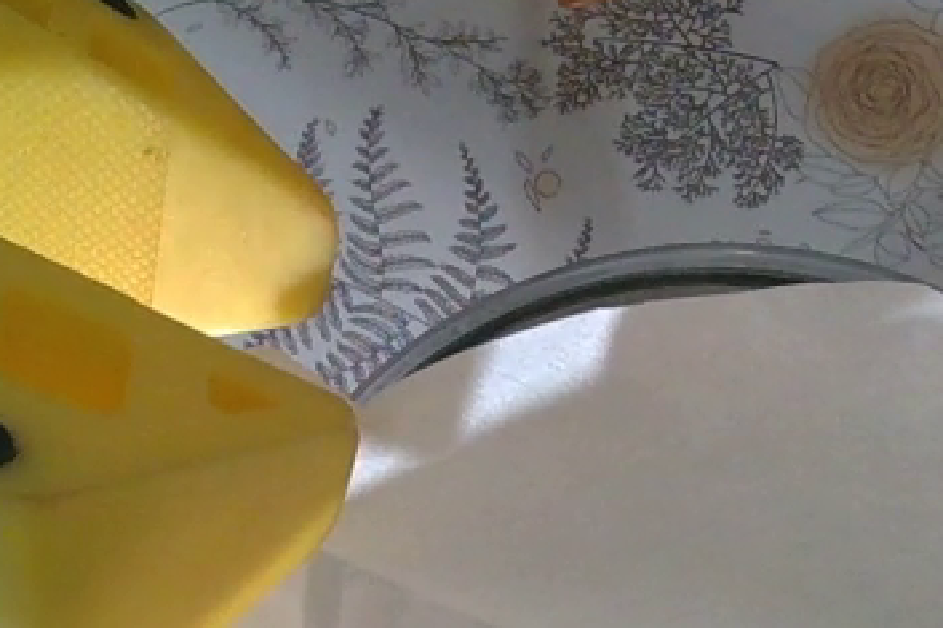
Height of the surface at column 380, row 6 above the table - 0.0 inches
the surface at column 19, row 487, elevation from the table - 9.0 inches
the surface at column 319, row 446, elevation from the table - 8.0 inches
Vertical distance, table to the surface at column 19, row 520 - 9.0 inches
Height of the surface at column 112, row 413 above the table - 8.6 inches
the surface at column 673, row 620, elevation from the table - 6.0 inches
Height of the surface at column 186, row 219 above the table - 7.1 inches
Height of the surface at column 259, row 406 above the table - 8.2 inches
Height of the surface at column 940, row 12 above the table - 0.0 inches
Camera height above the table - 11.1 inches
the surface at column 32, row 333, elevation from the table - 8.7 inches
